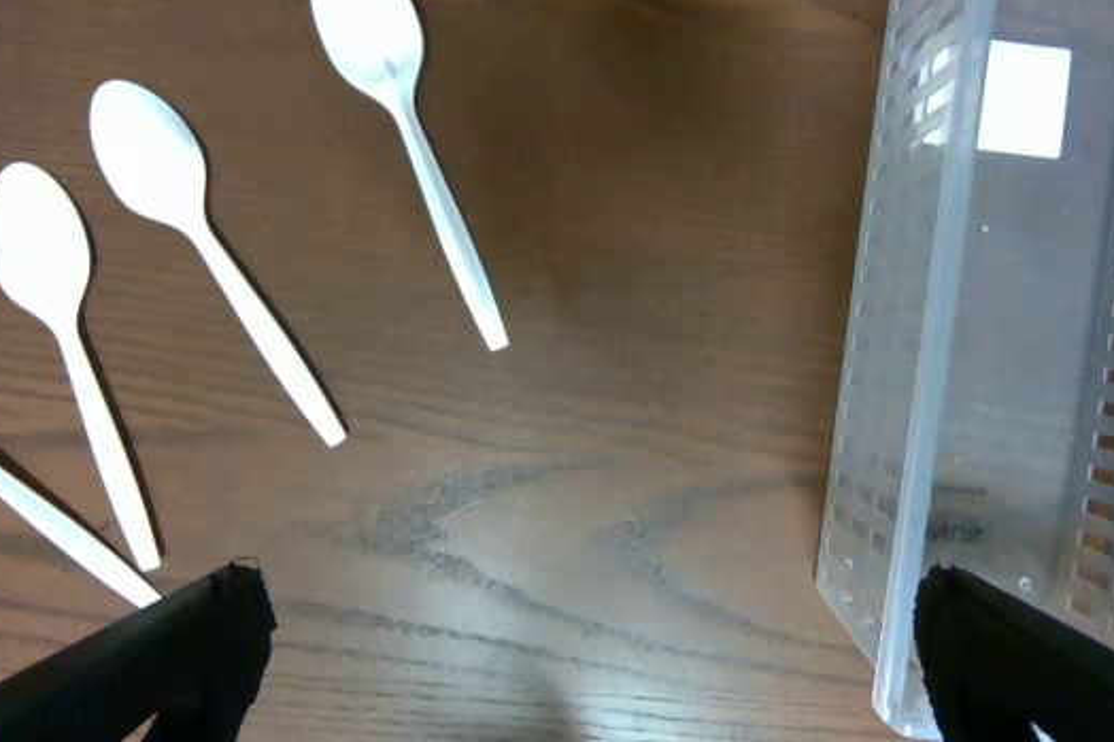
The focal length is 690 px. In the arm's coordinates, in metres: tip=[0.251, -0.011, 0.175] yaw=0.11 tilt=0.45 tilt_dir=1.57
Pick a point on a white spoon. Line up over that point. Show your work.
White spoon: pixel (39, 241)
Going straight down, the gripper lands at: (558, 438)
Offset right in the image ≈ -0.207 m
Offset up in the image ≈ 0.077 m
Image right, in the arm's axes = (cos(yaw), sin(yaw)) = (cos(0.11), sin(0.11)) = (0.994, 0.110)
Image up, in the arm's axes = (-sin(yaw), cos(yaw)) = (-0.110, 0.994)
Move = offset right * image right + offset up * image up = -0.207 * (0.994, 0.110) + 0.077 * (-0.110, 0.994) = (-0.214, 0.054) m
Goal = tip + move = (0.251, -0.011) + (-0.214, 0.054) = (0.037, 0.043) m
Distance to move = sqrt((-0.214)^2 + 0.054^2) = 0.221 m
Already lined up (within 0.02 m)? 0.221 >= 0.02, so no
